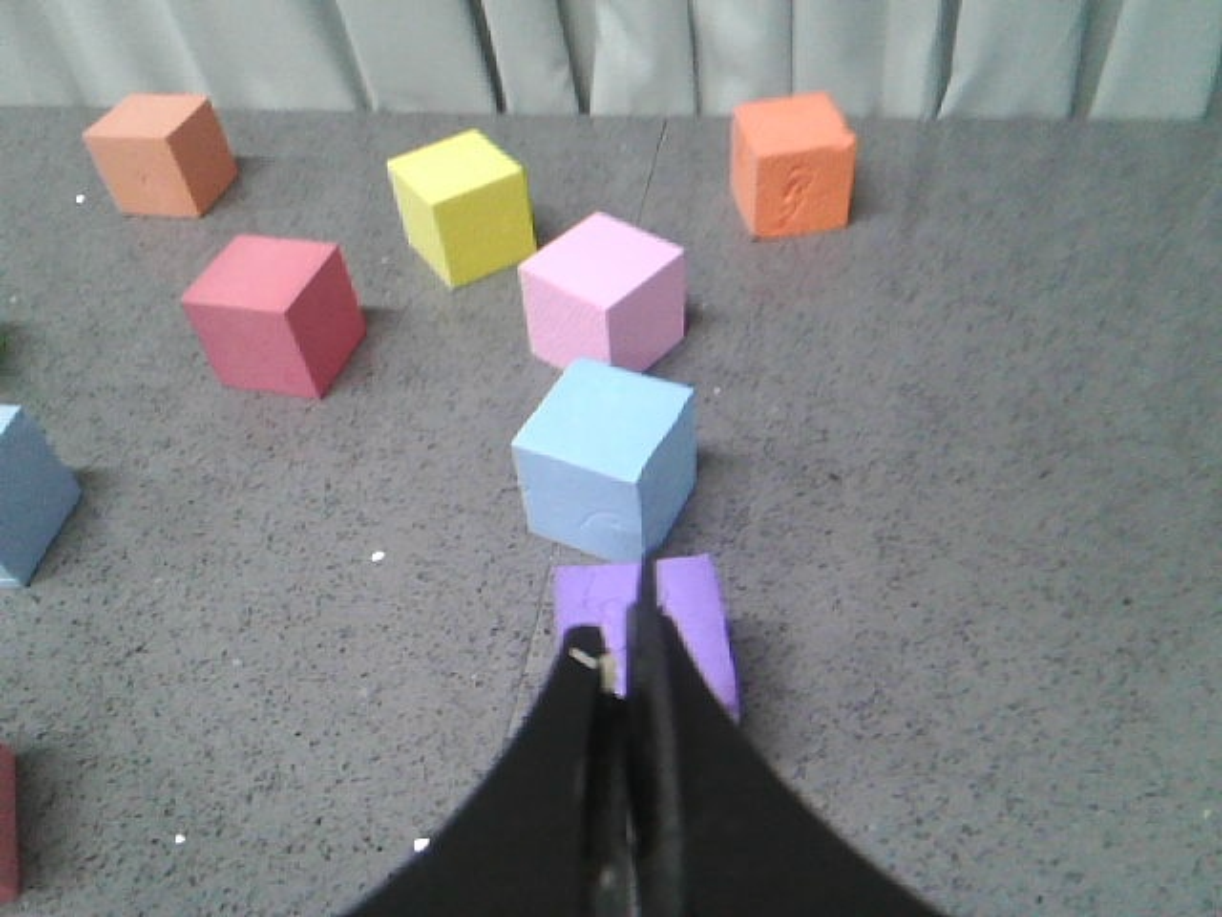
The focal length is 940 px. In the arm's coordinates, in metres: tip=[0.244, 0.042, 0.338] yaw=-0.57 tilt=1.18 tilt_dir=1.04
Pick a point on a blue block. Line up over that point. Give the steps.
Blue block: pixel (604, 453)
Going straight down, the gripper lands: below the picture
Gap right in the picture ≈ -0.021 m
Gap up in the picture ≈ 0.211 m
Picture right, in the arm's axes = (cos(yaw), sin(yaw)) = (cos(-0.57), sin(-0.57)) = (0.842, -0.540)
Picture up, in the arm's axes = (-sin(yaw), cos(yaw)) = (0.540, 0.842)
Move = gap right * picture right + gap up * picture up = -0.021 * (0.842, -0.540) + 0.211 * (0.540, 0.842) = (0.096, 0.189) m
New position = tip + move = (0.244, 0.042) + (0.096, 0.189) = (0.340, 0.231) m
Length of the move = sqrt(0.096^2 + 0.189^2) = 0.212 m
Already lined up (within 0.02 m)? 0.212 >= 0.02, so no
